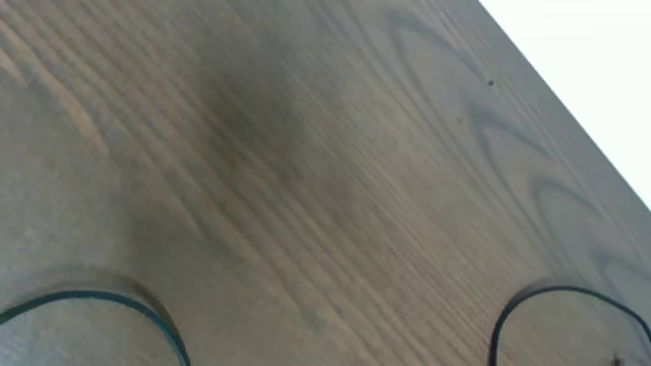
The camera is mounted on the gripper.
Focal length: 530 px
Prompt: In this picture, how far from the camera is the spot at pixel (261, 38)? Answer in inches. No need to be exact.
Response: 15 inches from the camera.

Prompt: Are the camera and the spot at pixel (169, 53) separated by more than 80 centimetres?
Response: no

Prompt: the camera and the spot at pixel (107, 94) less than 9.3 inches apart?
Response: no

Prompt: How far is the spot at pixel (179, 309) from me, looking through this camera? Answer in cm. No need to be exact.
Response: Approximately 32 centimetres.

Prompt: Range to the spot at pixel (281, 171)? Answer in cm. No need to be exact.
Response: About 37 centimetres.

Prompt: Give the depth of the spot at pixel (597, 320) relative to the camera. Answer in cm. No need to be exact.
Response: The camera is 52 centimetres from the spot at pixel (597, 320).

